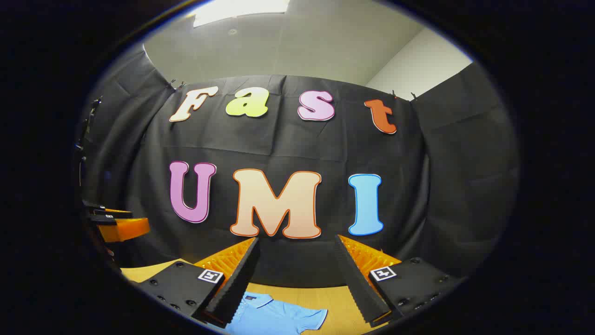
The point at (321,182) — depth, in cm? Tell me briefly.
Relative to the camera, the point at (321,182) sits at a depth of 59.8 centimeters.
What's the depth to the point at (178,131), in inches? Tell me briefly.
The point at (178,131) is at a depth of 21.7 inches.
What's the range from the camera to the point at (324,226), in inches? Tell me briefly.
The camera is separated from the point at (324,226) by 21.2 inches.
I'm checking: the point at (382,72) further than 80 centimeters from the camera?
Yes
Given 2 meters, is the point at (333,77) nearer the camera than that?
No
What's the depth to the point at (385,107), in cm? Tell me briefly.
The point at (385,107) is at a depth of 80.0 centimeters.
